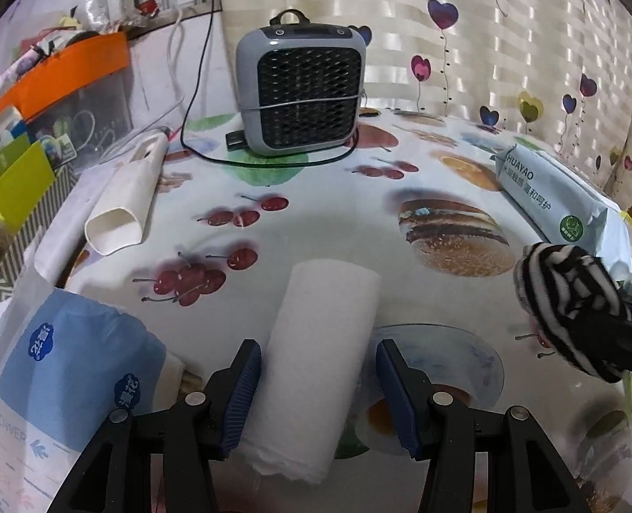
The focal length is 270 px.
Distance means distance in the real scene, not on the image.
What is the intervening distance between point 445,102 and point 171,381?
0.59m

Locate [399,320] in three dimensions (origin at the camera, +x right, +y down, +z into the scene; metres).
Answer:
(0.044, 0.033, 0.136)

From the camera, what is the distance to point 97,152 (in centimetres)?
32.6

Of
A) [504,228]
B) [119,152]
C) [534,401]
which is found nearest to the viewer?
[534,401]

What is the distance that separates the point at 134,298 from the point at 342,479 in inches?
6.06

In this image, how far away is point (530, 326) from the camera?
0.419 ft

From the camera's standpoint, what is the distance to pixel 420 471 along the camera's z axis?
0.273 ft

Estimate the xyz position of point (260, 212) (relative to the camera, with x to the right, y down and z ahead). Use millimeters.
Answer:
(-40, -33, 197)

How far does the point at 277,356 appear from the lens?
10.6 centimetres

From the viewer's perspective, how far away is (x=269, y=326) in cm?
13.4

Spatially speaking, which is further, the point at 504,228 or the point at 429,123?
the point at 429,123

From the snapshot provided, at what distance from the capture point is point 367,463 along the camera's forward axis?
0.288 feet

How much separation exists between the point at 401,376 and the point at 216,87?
1.678 feet

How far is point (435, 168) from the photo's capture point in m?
0.25

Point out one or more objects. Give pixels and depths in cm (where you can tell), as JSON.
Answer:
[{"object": "white paper tube", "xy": [128, 201], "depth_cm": 15.7}, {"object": "grey heater", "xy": [301, 86], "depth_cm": 20.1}, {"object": "fruit-print tablecloth", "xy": [318, 223], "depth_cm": 18.8}, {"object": "blue tissue pack", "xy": [66, 373]}, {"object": "white paper towel roll", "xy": [332, 303], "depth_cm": 11.8}, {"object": "sock", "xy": [561, 294]}]

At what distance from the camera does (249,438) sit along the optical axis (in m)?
0.09

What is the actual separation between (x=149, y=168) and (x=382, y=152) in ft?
0.77

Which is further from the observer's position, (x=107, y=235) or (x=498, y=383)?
(x=107, y=235)
